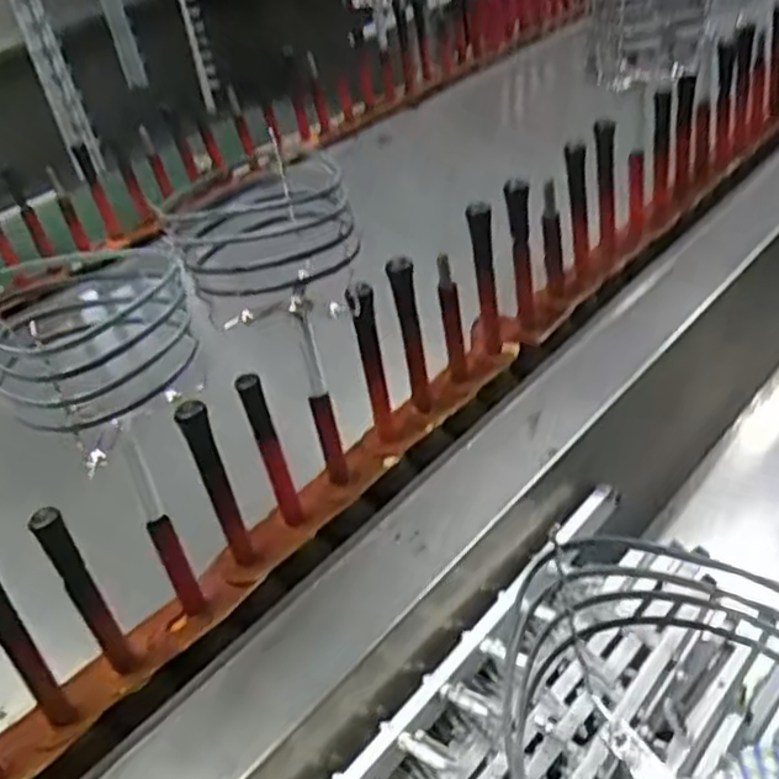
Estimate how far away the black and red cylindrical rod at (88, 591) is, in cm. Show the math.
Opposite edges: (38, 509), (134, 671)
Physical span ≈ 11.8 cm
Span in the image = sqrt((134 - 38)^2 + (671 - 509)^2) = 188 px
Focal length ≈ 830 px
Depth = focal length * physical span / span in the image = 830 * 11.8 / 188 = 52.1 cm
